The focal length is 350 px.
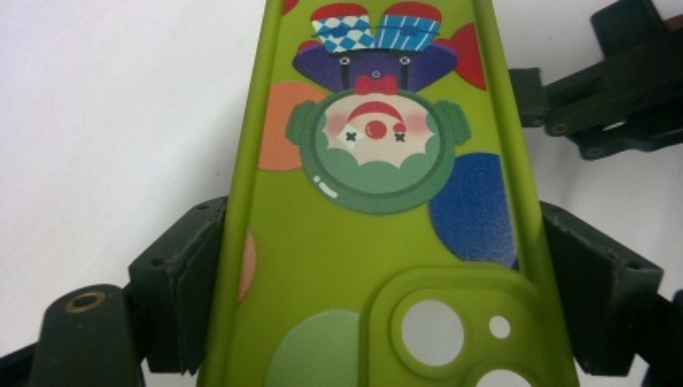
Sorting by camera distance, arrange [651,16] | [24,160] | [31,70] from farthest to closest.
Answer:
[31,70], [24,160], [651,16]

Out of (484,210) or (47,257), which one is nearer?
(484,210)

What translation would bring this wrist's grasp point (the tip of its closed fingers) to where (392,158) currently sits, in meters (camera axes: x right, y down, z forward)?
(0.002, -0.016, -0.031)

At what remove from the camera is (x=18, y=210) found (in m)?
0.181

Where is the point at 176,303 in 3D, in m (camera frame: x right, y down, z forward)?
(-0.029, 0.019, 0.061)

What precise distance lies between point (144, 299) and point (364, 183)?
49mm

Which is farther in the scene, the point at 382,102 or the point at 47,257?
the point at 47,257

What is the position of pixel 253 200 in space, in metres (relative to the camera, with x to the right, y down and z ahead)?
(-0.020, 0.002, 0.080)

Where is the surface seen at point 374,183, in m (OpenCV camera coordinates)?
(0.007, -0.002, 0.080)

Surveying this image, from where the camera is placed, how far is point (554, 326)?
0.066 meters

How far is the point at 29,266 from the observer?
0.171 metres

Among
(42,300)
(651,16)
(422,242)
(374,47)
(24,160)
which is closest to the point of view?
(422,242)

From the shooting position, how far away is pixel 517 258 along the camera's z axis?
71 mm

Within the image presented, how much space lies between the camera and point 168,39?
22.4 cm

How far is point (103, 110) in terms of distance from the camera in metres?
0.204

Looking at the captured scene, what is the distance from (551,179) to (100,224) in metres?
0.246

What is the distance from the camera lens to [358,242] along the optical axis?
0.074 meters

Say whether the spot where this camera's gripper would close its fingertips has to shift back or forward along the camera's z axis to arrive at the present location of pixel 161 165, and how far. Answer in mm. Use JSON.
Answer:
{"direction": "forward", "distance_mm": 79}

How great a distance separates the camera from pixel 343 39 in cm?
9.8

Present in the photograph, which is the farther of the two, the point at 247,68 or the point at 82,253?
the point at 247,68

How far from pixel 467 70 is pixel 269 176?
5.9cm

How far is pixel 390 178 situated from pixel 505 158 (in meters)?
0.027

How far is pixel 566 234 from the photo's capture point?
6.9cm

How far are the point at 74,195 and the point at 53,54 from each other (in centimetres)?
10.2

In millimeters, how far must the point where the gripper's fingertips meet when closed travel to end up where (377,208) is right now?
37

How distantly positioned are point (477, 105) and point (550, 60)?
186 millimetres

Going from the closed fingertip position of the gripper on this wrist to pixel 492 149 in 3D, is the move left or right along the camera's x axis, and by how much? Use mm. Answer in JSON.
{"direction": "right", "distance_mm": 26}
